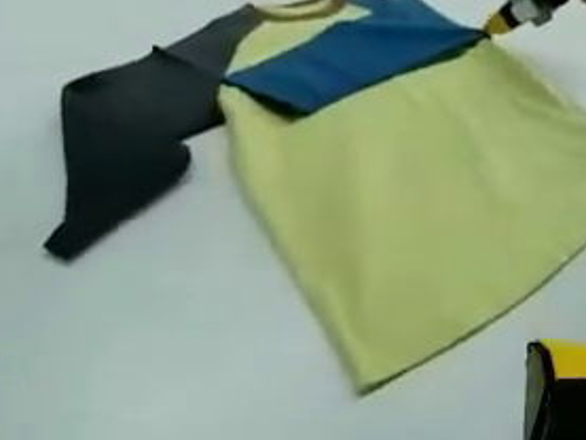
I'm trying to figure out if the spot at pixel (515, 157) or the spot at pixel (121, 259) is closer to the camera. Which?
spot at pixel (121, 259)
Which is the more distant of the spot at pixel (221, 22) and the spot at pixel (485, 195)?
spot at pixel (221, 22)
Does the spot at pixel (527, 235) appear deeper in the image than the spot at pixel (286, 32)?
no
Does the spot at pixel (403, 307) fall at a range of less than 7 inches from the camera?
no
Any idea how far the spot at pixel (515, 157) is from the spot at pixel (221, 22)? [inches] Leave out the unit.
13.7
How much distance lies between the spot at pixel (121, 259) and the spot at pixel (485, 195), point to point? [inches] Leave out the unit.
10.1
